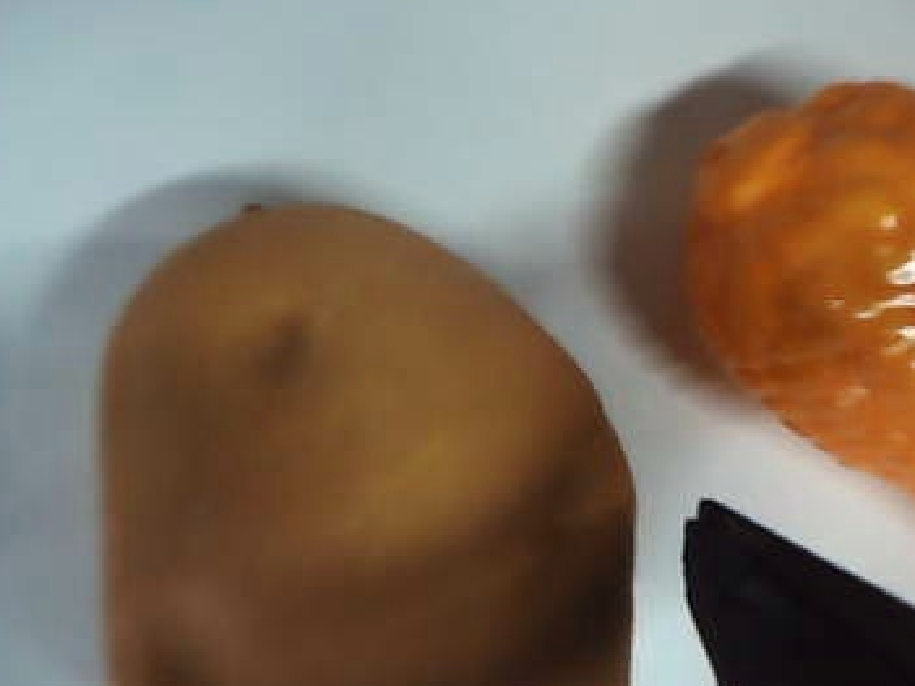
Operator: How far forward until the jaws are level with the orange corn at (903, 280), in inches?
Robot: 1.1 inches
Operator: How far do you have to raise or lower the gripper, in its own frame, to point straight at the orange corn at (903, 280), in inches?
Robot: up: 0.9 inches
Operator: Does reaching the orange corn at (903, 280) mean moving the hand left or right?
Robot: right
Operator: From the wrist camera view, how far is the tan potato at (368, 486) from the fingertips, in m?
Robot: 0.012 metres
